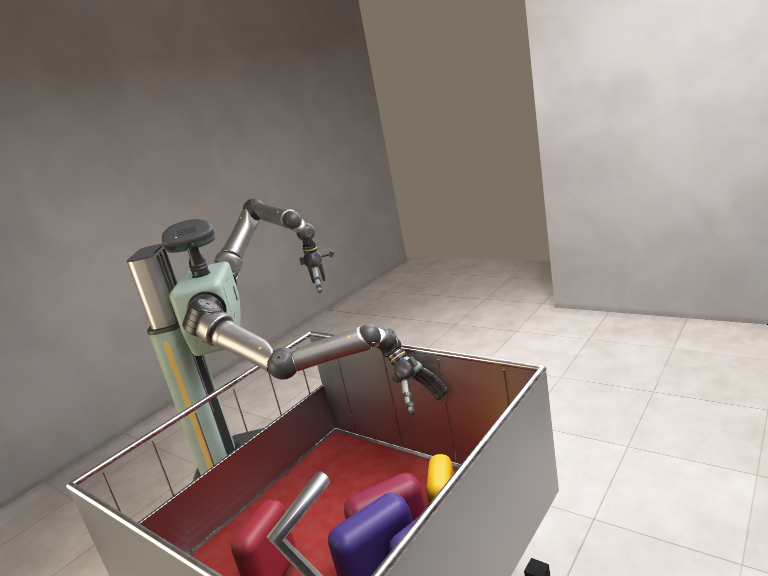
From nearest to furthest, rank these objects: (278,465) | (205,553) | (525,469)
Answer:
(525,469), (205,553), (278,465)

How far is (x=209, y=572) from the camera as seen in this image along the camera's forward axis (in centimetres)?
104.4

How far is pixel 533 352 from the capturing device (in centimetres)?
321.4

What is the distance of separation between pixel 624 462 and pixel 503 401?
92.6 centimetres

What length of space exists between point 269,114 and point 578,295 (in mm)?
2492

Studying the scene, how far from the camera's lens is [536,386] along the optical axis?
147.3 centimetres

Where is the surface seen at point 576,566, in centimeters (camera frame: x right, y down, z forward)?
(63.5, 91.9, 181.9)

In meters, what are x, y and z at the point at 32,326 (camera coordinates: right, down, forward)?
(-1.812, 0.198, 2.842)

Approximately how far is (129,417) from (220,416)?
1340 millimetres

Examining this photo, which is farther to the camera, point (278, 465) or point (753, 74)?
point (753, 74)

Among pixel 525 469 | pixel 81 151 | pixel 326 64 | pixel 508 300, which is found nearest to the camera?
pixel 525 469

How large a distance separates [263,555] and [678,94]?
286.8 cm

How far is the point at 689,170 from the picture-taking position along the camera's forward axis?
2.947 m

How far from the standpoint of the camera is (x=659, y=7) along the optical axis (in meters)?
2.754

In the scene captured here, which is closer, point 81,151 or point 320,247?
point 81,151

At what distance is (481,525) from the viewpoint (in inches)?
49.75

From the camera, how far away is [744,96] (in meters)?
2.687

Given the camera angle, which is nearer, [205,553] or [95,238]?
[205,553]

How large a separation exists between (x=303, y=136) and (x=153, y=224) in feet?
4.689

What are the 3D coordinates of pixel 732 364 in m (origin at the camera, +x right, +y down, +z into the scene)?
(1.719, 0.377, 2.719)

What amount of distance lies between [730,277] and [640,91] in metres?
1.128

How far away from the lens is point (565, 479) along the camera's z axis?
2.201 meters

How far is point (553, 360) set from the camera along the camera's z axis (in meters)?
3.085
